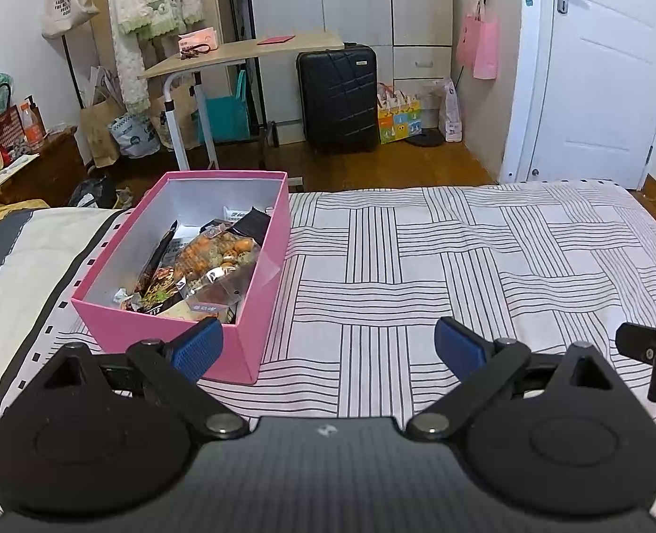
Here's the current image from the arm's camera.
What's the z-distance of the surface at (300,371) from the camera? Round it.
0.37m
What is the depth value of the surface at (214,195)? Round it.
0.54m
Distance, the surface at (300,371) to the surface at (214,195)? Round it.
0.32m
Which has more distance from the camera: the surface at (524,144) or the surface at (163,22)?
the surface at (524,144)
